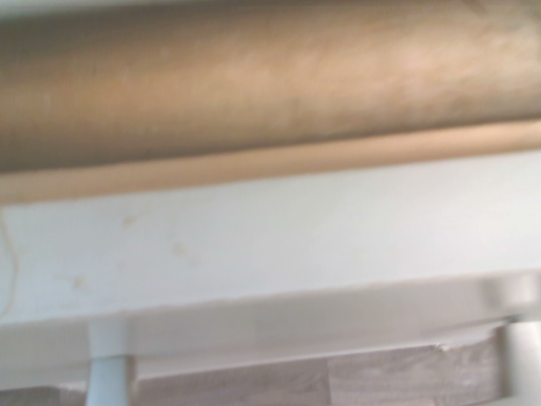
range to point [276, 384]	93.4 cm
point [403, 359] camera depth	95.1 cm
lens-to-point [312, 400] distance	92.8 cm
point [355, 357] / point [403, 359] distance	7.4 cm
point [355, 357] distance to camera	94.8 cm
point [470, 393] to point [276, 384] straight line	29.7 cm
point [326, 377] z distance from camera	93.9 cm
